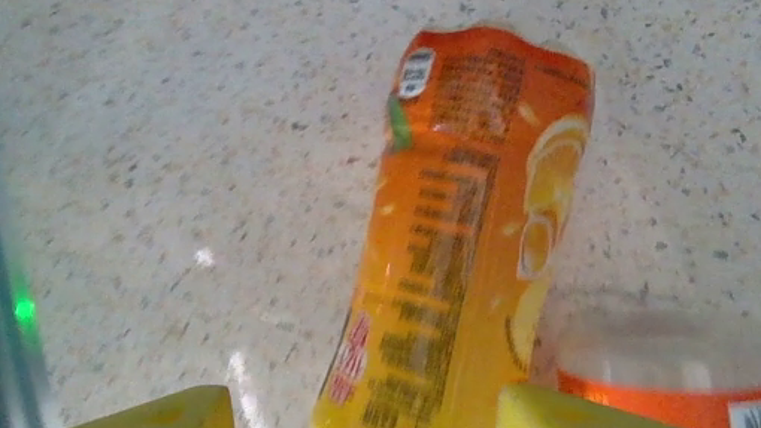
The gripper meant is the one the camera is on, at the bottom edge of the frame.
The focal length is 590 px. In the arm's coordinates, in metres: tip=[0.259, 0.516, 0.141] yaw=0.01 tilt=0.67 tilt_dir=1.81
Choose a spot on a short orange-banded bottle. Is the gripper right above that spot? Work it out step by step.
Short orange-banded bottle: pixel (672, 378)
Where the gripper would land: (405, 374)
Gap right in the picture ≈ 0.063 m
Gap up in the picture ≈ -0.001 m
Picture right, in the arm's axes = (cos(yaw), sin(yaw)) = (cos(0.01), sin(0.01)) = (1.000, 0.010)
Picture up, in the arm's axes = (-sin(yaw), cos(yaw)) = (-0.010, 1.000)
Move = gap right × picture right + gap up × picture up = 0.063 × (1.000, 0.010) + (-0.001) × (-0.010, 1.000) = (0.063, 0.000) m
Target = tip + move = (0.259, 0.516) + (0.063, 0.000) = (0.322, 0.516) m
Distance to move = √(0.063² + 0.000²) = 0.063 m
Lined up (within 0.02 m)? 0.063 ≥ 0.02, so no
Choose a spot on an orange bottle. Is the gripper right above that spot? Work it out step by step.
Orange bottle: pixel (472, 310)
Where the gripper would land: (405, 374)
Gap right in the picture ≈ 0.017 m
Gap up in the picture ≈ 0.016 m
Picture right, in the arm's axes = (cos(yaw), sin(yaw)) = (cos(0.01), sin(0.01)) = (1.000, 0.010)
Picture up, in the arm's axes = (-sin(yaw), cos(yaw)) = (-0.010, 1.000)
Move = gap right × picture right + gap up × picture up = 0.017 × (1.000, 0.010) + 0.016 × (-0.010, 1.000) = (0.017, 0.016) m
Target = tip + move = (0.259, 0.516) + (0.017, 0.016) = (0.276, 0.532) m
Distance to move = √(0.017² + 0.016²) = 0.023 m
Lined up (within 0.02 m)? 0.023 ≥ 0.02, so no
